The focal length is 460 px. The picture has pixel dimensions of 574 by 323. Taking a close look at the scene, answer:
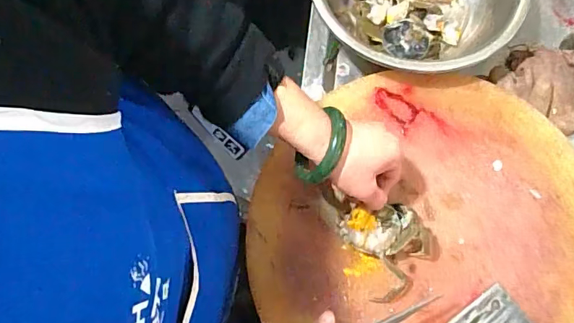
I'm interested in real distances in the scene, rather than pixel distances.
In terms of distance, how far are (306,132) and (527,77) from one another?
366 mm

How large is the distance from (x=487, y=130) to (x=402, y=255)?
18.7 cm

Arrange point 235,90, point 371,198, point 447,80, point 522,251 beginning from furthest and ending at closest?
point 447,80
point 522,251
point 371,198
point 235,90

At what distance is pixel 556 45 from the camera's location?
614mm

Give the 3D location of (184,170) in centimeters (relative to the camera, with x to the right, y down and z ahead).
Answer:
(-9.0, 0.8, 42.1)

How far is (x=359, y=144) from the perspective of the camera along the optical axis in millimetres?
441

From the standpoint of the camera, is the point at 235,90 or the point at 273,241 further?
the point at 273,241

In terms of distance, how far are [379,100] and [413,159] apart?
0.273 ft

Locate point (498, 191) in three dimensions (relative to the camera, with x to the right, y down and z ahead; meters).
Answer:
(0.249, 0.036, 0.533)

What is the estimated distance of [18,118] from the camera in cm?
19.9

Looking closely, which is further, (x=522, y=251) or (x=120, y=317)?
(x=522, y=251)

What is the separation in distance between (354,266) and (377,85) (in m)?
0.220

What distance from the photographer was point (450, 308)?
50.2 centimetres

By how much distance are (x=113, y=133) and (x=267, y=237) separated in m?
0.295

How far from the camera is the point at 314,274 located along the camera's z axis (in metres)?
0.519

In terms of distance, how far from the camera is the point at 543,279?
19.85 inches

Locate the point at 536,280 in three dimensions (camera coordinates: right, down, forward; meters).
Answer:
(0.278, 0.133, 0.504)

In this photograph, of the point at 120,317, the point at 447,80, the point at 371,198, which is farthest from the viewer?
the point at 447,80

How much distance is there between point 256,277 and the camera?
52.1 centimetres

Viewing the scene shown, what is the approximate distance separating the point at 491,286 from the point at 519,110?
21.7 cm

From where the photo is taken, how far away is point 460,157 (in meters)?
0.547

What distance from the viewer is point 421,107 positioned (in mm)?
560

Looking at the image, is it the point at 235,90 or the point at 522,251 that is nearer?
the point at 235,90
